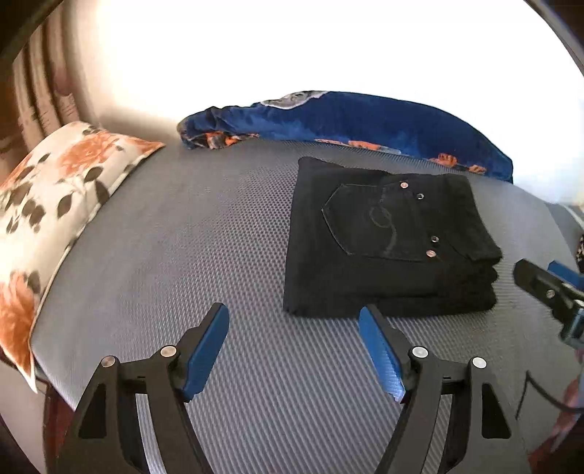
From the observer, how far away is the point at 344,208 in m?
0.262

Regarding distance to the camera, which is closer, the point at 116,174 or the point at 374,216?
the point at 374,216

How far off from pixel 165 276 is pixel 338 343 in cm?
21.1

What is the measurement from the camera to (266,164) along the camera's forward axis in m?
0.385

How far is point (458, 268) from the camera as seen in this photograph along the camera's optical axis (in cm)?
19.0

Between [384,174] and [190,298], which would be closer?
[190,298]

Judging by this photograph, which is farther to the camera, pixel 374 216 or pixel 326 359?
pixel 374 216

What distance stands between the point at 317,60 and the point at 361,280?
0.456m

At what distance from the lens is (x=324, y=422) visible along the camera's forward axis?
144mm

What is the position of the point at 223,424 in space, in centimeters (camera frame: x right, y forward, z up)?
(-6.1, 14.2, -15.5)

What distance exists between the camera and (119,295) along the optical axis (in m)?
0.222

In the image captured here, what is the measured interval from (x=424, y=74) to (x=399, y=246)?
42.2cm

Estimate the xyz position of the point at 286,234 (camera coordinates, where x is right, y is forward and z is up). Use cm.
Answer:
(-0.9, 27.8, 1.5)

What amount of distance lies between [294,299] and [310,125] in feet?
1.101

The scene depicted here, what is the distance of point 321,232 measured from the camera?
239 millimetres

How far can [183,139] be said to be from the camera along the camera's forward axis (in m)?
0.433

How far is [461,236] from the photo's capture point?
212mm

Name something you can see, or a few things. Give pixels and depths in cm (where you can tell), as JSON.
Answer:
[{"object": "black pants", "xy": [386, 240], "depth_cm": 23.3}, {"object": "floral pillow", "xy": [54, 204]}]
